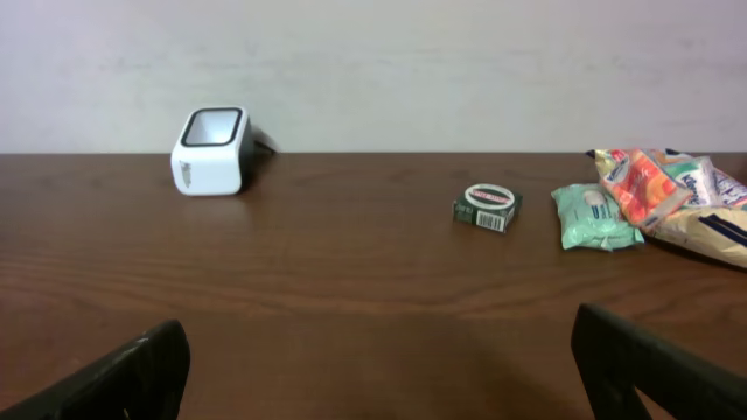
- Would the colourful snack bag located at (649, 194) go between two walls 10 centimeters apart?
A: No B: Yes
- B
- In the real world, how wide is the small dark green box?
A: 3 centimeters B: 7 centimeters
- B
